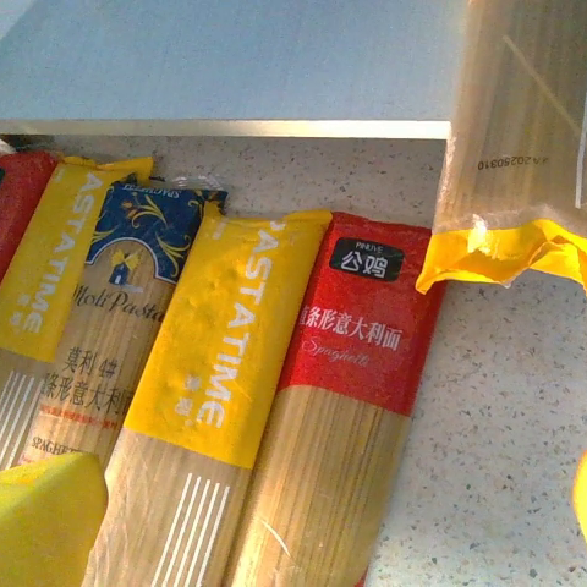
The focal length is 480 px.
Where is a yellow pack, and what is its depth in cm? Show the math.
Position in the image: (202, 400)
Endpoints: (187, 448), (263, 219)
Span in pixels = √((263 − 187)² + (448 − 219)²) = 241 px
Real span ≈ 14.0 cm
Distance from the camera = focal length × real span ÷ span in pixels = 480 × 14.0 ÷ 241 = 27.9 cm
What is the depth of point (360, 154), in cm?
32.2
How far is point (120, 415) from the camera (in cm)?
28.5
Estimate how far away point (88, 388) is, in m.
0.286
